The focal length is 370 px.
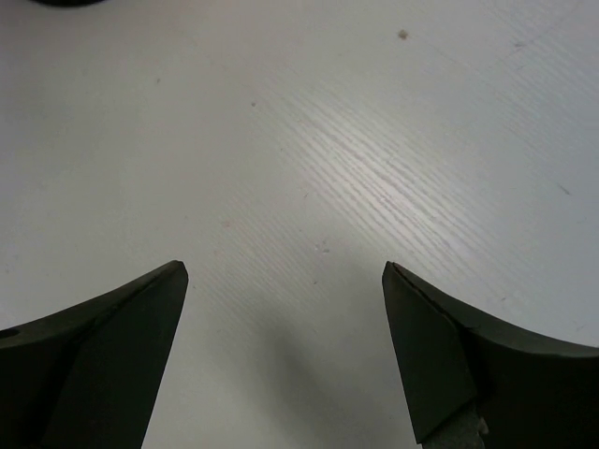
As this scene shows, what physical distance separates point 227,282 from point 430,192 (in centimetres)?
15.4

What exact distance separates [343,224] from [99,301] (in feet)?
0.57

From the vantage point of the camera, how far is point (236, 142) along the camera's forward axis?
0.884 ft

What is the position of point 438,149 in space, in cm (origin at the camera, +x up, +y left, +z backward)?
(5.3, -9.1, -23.9)

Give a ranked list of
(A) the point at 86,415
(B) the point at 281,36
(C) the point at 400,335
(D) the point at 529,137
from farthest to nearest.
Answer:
(B) the point at 281,36, (D) the point at 529,137, (C) the point at 400,335, (A) the point at 86,415

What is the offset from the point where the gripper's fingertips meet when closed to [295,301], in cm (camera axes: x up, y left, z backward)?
(-3.3, -0.3, -10.6)

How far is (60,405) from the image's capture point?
0.240 ft

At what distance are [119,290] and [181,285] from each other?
0.04 metres

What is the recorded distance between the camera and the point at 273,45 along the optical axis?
0.876 ft

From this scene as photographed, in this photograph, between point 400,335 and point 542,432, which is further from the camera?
point 400,335

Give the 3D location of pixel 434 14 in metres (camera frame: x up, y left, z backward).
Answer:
(0.145, -0.091, -0.243)

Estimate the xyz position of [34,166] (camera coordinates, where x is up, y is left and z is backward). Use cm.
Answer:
(5.4, 22.6, -30.8)

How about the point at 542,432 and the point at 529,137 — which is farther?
the point at 529,137

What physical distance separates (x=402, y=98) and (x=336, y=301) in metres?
0.14

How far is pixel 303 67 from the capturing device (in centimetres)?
26.1

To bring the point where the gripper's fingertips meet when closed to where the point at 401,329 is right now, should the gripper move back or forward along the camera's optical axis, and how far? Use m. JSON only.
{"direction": "back", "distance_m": 0.023}

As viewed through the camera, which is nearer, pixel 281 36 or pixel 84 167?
pixel 281 36

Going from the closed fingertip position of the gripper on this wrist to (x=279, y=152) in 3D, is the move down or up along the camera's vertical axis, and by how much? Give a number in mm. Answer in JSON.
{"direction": "up", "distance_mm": 72}

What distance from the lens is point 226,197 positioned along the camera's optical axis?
26.9 cm

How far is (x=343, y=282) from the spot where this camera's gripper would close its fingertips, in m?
0.11

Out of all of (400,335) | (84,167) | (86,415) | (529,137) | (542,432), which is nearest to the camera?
(542,432)

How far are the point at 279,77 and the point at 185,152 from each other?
0.09 metres

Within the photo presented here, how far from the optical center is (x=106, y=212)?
0.29 meters

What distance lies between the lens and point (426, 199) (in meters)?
0.24

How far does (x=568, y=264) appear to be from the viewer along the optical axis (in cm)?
22.0

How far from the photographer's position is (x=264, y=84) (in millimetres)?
267

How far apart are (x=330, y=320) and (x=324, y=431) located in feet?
0.25
